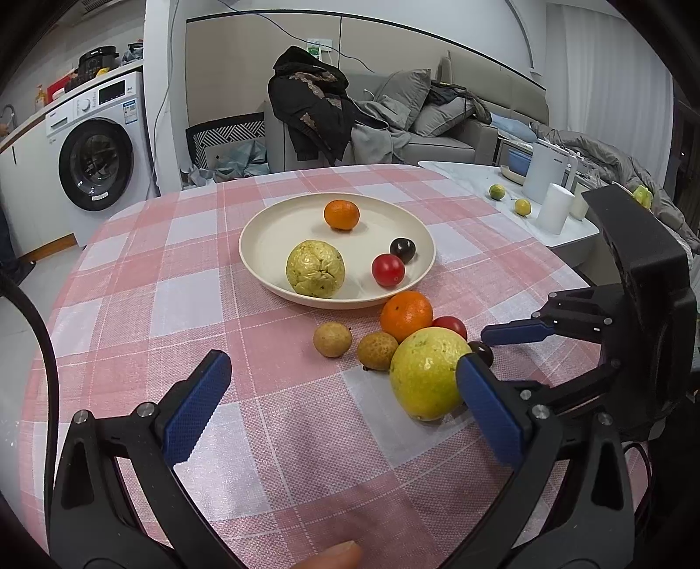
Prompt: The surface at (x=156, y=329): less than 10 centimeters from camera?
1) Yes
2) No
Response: 2

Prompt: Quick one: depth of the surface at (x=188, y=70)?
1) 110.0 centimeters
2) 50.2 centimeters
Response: 1

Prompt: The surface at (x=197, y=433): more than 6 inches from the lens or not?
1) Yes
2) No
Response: 2

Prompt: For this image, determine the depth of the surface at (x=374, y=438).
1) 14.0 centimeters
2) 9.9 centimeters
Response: 1

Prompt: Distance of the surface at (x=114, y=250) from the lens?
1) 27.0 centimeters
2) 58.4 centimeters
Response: 1

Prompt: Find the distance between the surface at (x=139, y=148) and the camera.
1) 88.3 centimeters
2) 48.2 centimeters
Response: 1

